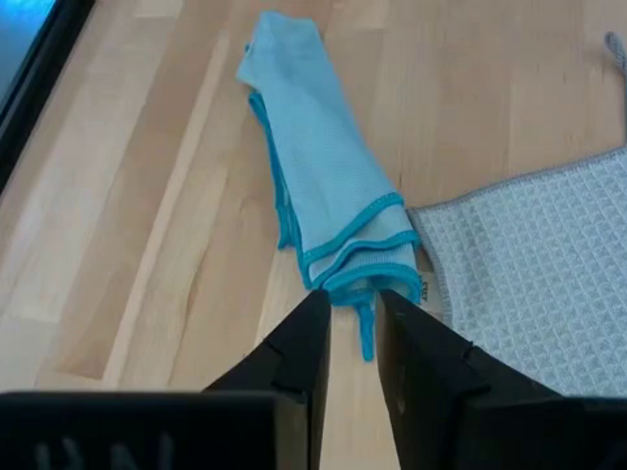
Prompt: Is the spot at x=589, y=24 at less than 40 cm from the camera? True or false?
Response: True

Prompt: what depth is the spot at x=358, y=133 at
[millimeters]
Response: 280 mm

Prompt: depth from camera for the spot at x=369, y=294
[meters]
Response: 0.231 m

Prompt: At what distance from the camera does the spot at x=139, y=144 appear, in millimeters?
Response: 326 mm

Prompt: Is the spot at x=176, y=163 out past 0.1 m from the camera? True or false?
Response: True

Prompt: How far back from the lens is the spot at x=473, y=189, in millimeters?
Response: 262 mm

